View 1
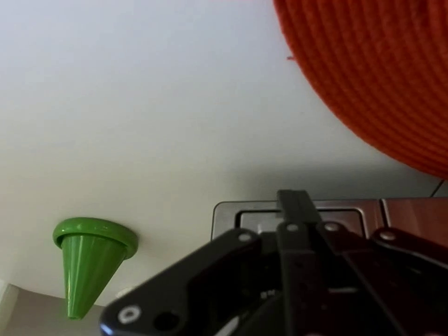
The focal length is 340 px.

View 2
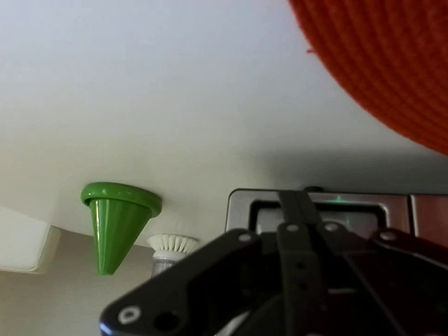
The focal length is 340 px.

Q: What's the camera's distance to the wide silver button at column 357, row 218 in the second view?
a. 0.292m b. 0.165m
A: b. 0.165m
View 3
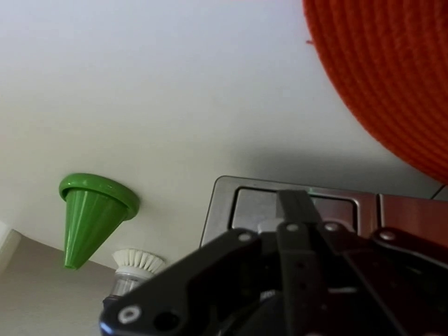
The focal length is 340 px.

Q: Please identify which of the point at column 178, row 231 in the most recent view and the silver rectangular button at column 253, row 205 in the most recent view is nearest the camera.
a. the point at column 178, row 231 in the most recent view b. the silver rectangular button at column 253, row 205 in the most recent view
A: b. the silver rectangular button at column 253, row 205 in the most recent view
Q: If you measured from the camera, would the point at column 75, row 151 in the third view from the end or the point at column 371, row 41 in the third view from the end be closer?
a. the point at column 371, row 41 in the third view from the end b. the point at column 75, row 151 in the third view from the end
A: a. the point at column 371, row 41 in the third view from the end
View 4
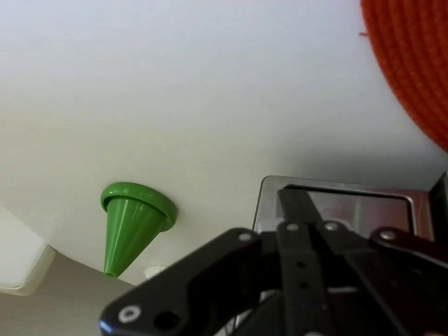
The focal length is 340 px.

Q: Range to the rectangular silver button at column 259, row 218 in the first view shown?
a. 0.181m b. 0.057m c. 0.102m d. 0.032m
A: a. 0.181m
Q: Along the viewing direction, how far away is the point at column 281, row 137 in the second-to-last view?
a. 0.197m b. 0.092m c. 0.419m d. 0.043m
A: a. 0.197m
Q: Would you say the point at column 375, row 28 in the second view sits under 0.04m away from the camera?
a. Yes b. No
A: b. No
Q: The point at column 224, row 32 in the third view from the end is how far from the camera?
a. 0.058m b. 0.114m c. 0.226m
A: b. 0.114m
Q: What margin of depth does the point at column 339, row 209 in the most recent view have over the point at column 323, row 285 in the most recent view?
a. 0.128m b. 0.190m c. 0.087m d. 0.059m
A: c. 0.087m
